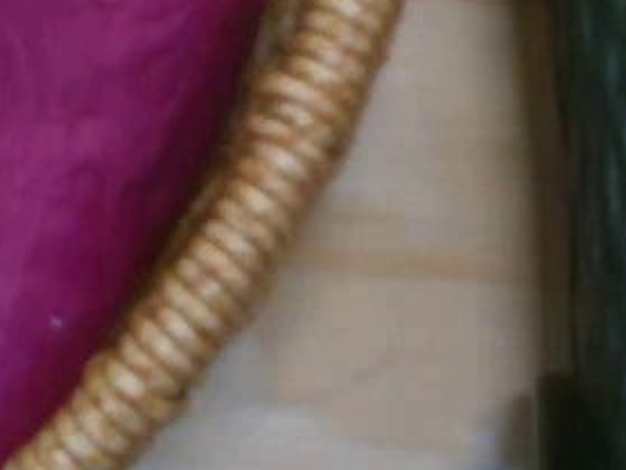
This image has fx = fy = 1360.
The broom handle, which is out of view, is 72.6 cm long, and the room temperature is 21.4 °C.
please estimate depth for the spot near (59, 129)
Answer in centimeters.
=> 18.9 cm
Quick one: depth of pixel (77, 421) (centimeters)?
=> 15.4 cm
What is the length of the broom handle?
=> The broom handle is 72.6 cm long.
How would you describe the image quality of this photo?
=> Blurry and low-resolution
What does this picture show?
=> A blurry close-up of a tan, woven-looking rim curving between a magenta surface and a pale wood-like surface, with a dark area along the right edge.
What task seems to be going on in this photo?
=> No clear task can be made out, though the camera is close to a woven rim.
